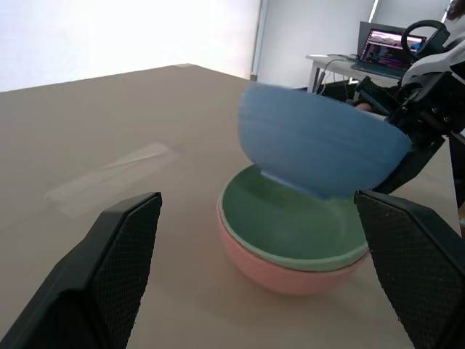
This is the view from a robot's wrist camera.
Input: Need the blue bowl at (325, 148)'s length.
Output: Approximately 11.9 centimeters.
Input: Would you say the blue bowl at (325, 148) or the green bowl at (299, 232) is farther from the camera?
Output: The green bowl.
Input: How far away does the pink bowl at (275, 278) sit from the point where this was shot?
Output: Approximately 19.9 centimeters.
